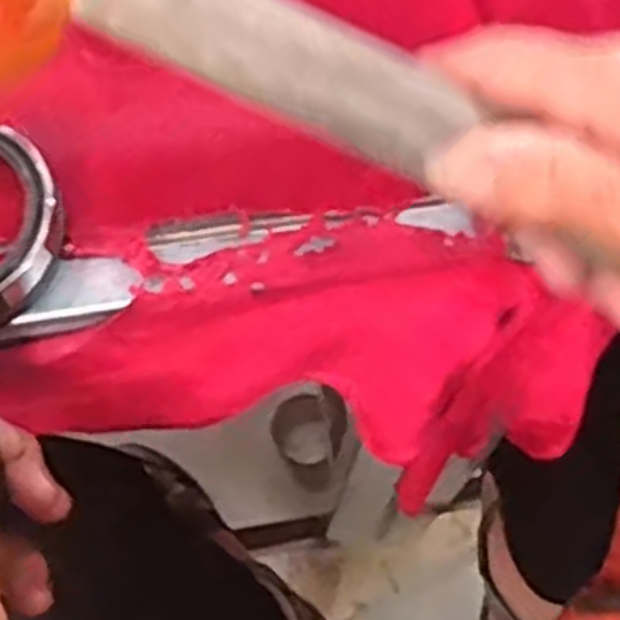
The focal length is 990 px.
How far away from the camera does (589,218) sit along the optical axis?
23.8cm

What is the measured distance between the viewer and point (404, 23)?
356mm

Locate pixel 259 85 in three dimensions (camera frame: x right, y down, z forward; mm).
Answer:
(-13, -60, 258)

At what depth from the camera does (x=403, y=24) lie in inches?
14.00

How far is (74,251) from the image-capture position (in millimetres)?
315

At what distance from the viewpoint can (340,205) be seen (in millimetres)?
323

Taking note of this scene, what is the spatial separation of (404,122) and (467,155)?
22 mm

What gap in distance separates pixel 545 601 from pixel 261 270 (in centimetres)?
45.6

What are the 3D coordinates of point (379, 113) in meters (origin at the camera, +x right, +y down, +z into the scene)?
(0.018, -0.053, 0.261)

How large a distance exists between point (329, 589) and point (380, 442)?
1.885ft

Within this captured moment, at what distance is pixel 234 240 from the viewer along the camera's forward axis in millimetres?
318

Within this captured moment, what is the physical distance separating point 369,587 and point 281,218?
733 mm

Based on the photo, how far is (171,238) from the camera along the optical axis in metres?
0.32

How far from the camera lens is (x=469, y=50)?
0.26 m

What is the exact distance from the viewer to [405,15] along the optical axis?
0.36 metres

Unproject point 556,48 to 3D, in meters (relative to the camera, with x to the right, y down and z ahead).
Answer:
(0.063, -0.067, 0.251)

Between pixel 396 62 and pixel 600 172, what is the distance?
6.4cm
